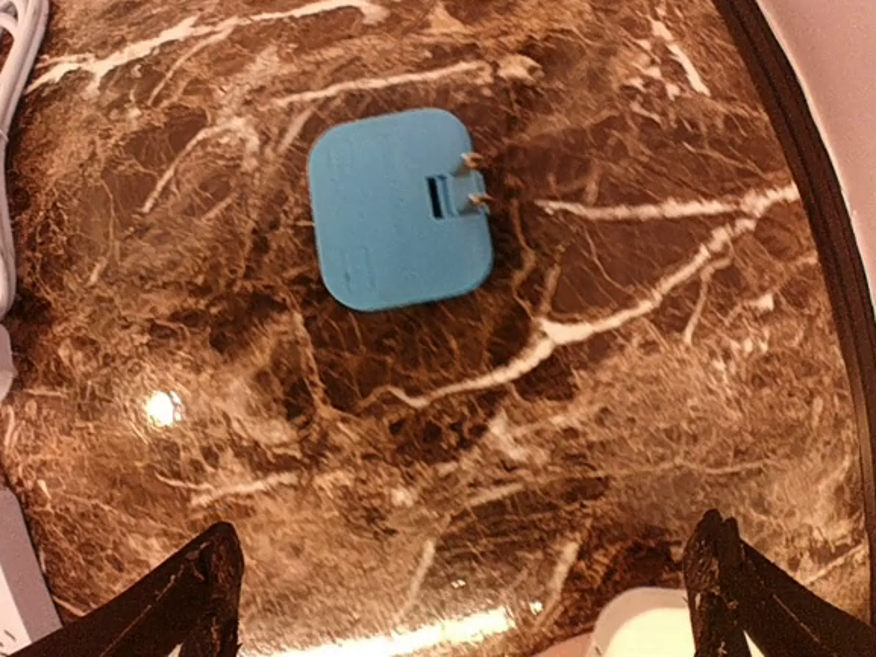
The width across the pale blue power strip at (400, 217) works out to 5.6 cm.
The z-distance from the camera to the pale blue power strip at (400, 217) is 16.7 cm.
